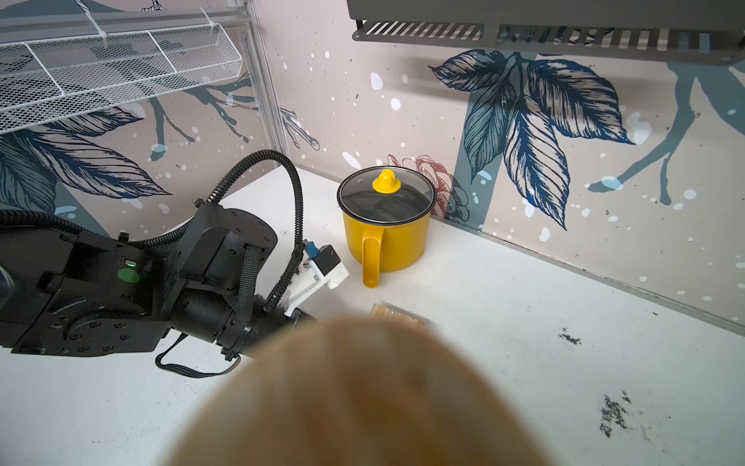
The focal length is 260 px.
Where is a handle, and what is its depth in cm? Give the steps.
Location: (373, 232)
Endpoints: (367, 286), (374, 225)
Apparent size = sqrt((374 - 367)**2 + (286 - 225)**2) = 61 px
Real size ~ 9.8 cm
Distance from the camera = focal length * real size / apparent size = 260 * 9.8 / 61 = 41.8 cm
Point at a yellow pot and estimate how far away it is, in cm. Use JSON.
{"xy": [386, 196], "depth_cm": 43.7}
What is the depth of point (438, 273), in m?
0.487
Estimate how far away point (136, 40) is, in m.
0.475
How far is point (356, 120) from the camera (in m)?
0.641
